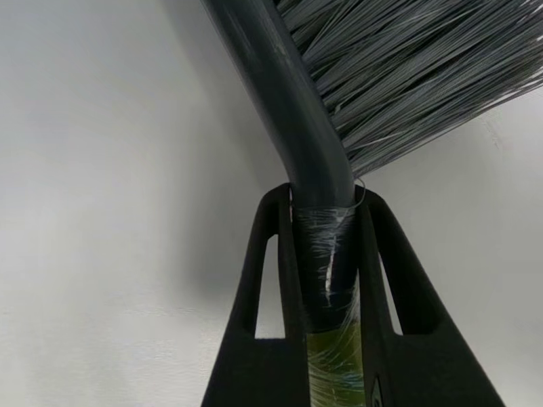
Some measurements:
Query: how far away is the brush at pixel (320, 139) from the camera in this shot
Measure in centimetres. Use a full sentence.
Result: The estimated depth of the brush at pixel (320, 139) from the camera is 12.7 centimetres.
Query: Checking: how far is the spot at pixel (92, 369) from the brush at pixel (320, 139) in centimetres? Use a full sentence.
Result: The brush at pixel (320, 139) lies at a distance from the spot at pixel (92, 369) of about 10.6 centimetres.
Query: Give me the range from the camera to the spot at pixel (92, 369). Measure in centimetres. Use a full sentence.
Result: The z-distance from the camera to the spot at pixel (92, 369) is 14.6 centimetres.
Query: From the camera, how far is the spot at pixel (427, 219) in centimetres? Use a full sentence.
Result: In camera coordinates, the spot at pixel (427, 219) has a depth of 14.9 centimetres.
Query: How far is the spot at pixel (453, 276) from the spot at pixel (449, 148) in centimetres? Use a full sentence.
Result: Taking depth into account, the spot at pixel (453, 276) and the spot at pixel (449, 148) are 4.5 centimetres apart.
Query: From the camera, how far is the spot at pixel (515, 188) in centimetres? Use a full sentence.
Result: The distance between the camera and the spot at pixel (515, 188) comes out to 15.0 centimetres.
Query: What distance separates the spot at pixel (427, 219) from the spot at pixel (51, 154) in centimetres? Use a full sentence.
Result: Taking depth into account, the spot at pixel (427, 219) and the spot at pixel (51, 154) are 13.0 centimetres apart.
